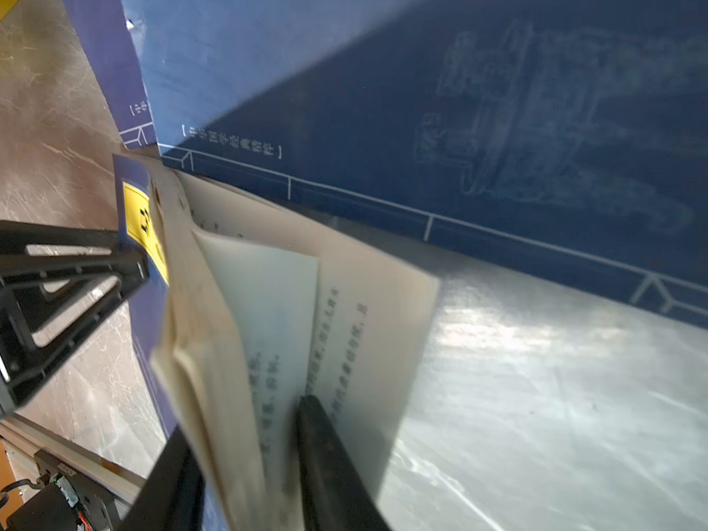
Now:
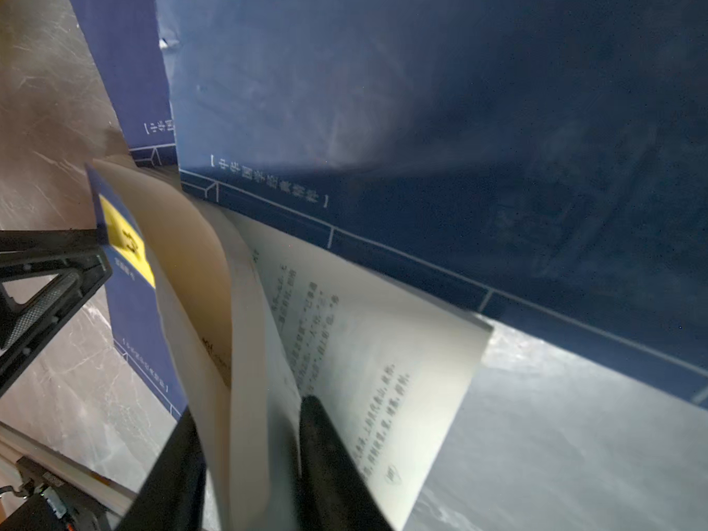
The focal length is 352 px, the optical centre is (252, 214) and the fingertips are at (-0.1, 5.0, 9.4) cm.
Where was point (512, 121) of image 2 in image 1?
[416, 39]
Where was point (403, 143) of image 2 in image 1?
[332, 83]
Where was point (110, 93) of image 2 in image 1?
[99, 80]
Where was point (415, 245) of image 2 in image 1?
[360, 182]
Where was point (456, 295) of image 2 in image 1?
[404, 227]
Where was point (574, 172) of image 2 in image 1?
[475, 81]
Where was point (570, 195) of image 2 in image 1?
[477, 105]
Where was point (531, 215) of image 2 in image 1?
[449, 132]
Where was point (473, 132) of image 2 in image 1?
[386, 55]
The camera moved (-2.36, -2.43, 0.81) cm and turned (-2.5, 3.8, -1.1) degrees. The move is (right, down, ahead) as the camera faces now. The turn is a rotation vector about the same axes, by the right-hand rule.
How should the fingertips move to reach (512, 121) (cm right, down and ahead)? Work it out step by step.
Match in image 1: (416, 39)
Lens distortion: small
Without the rotation = (416, 39) rotated by (2.5, -3.8, 1.1) degrees = (395, 28)
Parallax in x = 395 - 512 = -117 px
Pixels from centre = 395 - 252 = 143 px
Depth = (focal length * move right - pixels from centre * move ahead) / parallax = (352 * (-2.36) - 143 * 0.81) / (-117) = (-830.72 - 115.83) / (-117) = -946.55 / (-117) = 8.1 cm
Right of the camera = (x - centre x) * depth / focal length = (512 - 252) * 8.1 / 352 = 6.0 cm
Down from the camera = (y - centre y) * depth / focal length = (121 - 214) * 8.1 / 352 = -2.1 cm
From the fingertips = (right, down, depth) - fingertips = (6.0, -2.1, 8.1) - (-0.1, 5.0, 9.4) = (6.1, -7.1, -1.3) cm
Between the fingers? no
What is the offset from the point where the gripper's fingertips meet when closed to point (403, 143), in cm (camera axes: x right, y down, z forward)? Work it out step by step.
Match in image 1: (332, 83)
Lens distortion: small
Without the rotation = (332, 83) rotated by (2.5, -3.8, 1.1) degrees = (312, 68)
Parallax in x = 312 - 403 = -91 px
Pixels from centre = 312 - 252 = 60 px
Depth = (focal length * move right - pixels from centre * move ahead) / parallax = (352 * (-2.36) - 60 * 0.81) / (-91) = (-830.72 - 48.6) / (-91) = -879.32 / (-91) = 9.7 cm
Right of the camera: about 4.2 cm
Down from the camera: about -1.8 cm
From the fingertips = (right, down, depth) - fingertips = (4.2, -1.8, 9.7) - (-0.1, 5.0, 9.4) = (4.3, -6.8, 0.3) cm
Between the fingers? no
